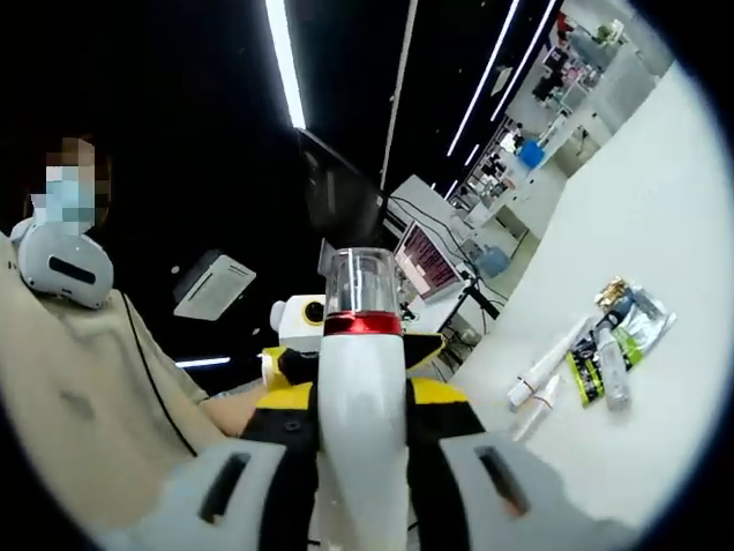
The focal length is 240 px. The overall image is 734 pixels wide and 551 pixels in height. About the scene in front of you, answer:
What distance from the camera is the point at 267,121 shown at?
66.49 inches

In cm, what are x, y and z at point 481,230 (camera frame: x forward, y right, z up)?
(347.3, 181.0, 70.7)

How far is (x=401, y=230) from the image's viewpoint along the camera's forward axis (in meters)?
0.855

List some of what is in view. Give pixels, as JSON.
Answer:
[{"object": "tabletop", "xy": [667, 229]}, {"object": "green-labelled sachet", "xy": [630, 333]}]

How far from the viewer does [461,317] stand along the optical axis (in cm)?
206.0

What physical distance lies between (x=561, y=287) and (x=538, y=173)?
233.4cm

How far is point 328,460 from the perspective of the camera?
7.7 cm

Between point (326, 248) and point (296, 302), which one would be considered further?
point (326, 248)

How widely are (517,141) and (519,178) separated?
2978 mm

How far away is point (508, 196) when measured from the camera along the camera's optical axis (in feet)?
8.578

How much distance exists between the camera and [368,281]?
11.1 centimetres

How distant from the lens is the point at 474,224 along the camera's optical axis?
11.895 ft

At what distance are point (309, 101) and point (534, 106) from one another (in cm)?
469.8

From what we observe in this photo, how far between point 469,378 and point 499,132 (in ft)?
19.454

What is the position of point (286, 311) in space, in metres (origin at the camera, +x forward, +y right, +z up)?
(0.237, -0.082, -0.037)

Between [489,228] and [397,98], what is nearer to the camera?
[397,98]

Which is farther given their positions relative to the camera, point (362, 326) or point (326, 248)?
point (326, 248)

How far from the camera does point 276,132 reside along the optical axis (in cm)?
185.9
